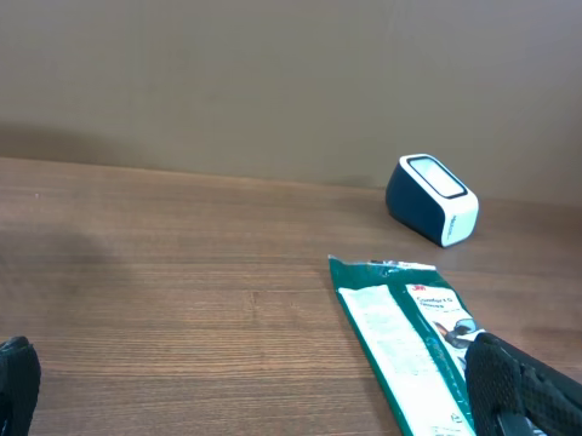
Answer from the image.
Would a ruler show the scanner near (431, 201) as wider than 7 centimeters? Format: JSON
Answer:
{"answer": true}
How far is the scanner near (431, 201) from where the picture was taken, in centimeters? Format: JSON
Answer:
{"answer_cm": 52.4}
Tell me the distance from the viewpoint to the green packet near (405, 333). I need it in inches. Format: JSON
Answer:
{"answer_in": 13.8}
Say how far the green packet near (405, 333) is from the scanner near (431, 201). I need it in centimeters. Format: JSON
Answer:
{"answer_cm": 23.5}
